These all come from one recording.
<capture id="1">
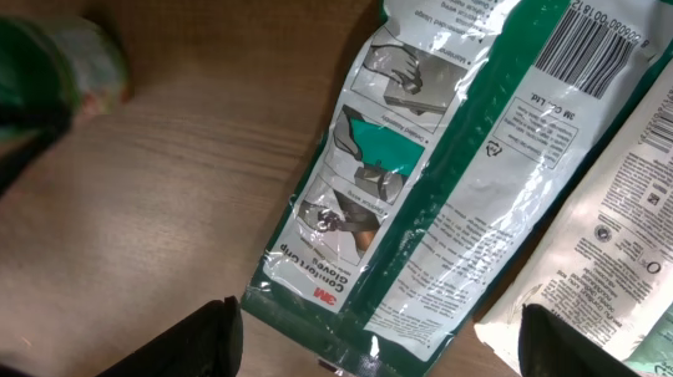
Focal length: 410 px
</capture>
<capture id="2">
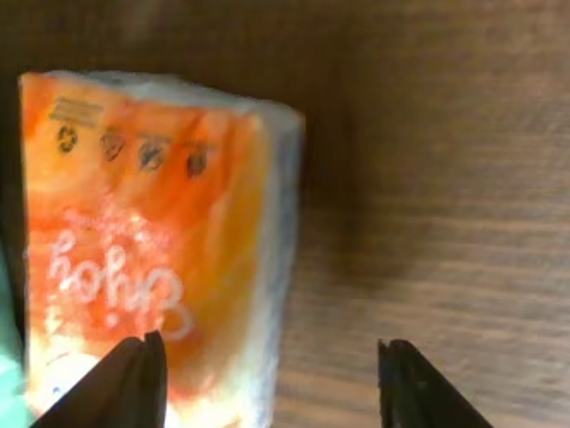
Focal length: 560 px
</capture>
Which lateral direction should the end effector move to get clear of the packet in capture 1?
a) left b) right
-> a) left
